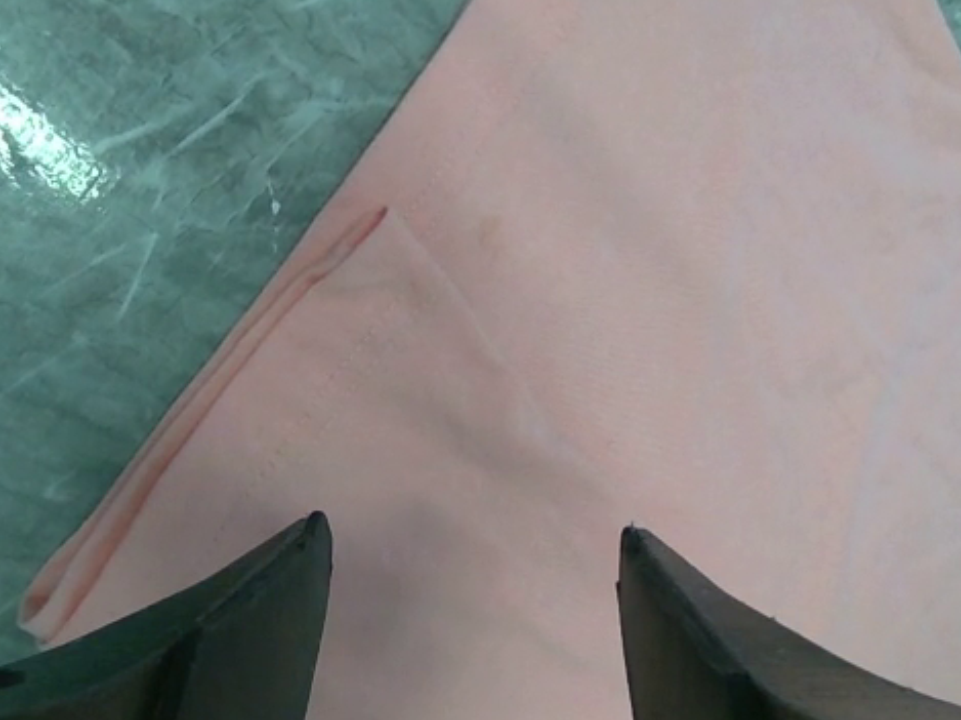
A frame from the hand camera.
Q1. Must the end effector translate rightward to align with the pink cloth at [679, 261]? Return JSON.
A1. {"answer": true}

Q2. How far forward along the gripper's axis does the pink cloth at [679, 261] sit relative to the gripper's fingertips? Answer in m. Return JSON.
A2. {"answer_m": 0.130}

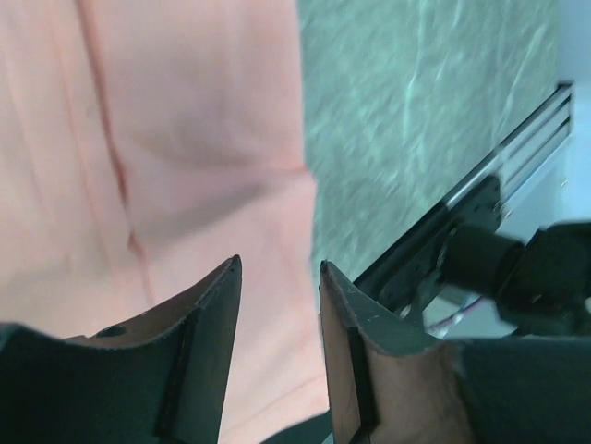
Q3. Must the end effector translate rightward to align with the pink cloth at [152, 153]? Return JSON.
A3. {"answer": false}

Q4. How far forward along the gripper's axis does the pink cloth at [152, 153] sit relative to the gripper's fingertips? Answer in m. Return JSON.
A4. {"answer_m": 0.057}

